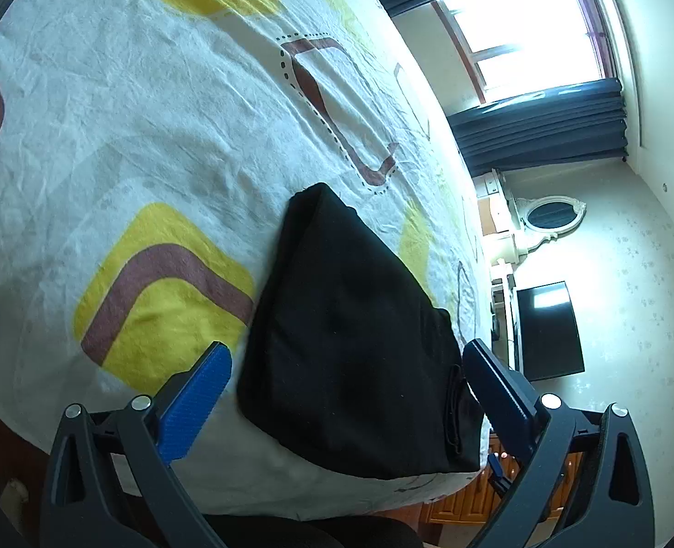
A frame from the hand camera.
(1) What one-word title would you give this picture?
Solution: Bedroom
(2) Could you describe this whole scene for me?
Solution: A folded piece of black fabric lies on a bed covered with a pale sheet patterned in yellow and brown. The two fingers of a gripper reach in from the bottom of the view. Behind the bed are a bright window with dark blue curtains, an oval mirror and a flat dark screen.
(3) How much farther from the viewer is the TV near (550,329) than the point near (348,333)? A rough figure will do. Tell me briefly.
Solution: 58 inches.
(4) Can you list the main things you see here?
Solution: Bed, folded black cloth, window, curtains, mirror, TV
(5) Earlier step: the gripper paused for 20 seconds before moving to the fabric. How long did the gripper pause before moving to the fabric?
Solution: The gripper paused for 20 seconds.
